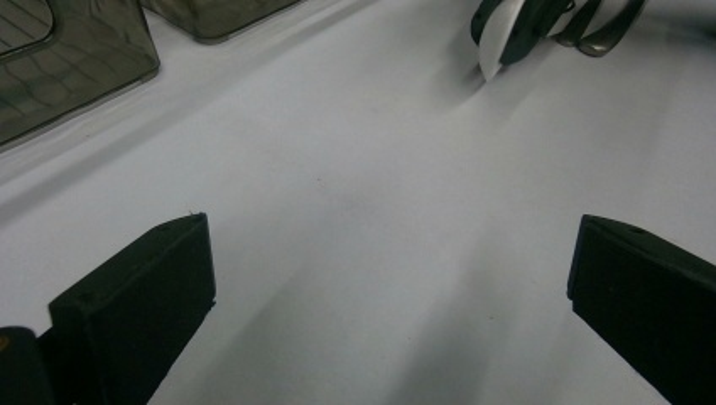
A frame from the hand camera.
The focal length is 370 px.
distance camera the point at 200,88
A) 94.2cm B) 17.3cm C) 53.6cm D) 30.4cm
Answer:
B)
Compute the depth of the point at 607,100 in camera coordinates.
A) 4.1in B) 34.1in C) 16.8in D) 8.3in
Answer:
D)
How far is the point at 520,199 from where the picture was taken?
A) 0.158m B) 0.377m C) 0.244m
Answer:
A)
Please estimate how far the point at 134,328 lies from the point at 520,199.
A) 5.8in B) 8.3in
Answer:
A)
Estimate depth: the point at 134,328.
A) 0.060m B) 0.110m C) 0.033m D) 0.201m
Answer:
A)
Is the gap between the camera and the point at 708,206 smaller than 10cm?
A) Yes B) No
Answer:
B)
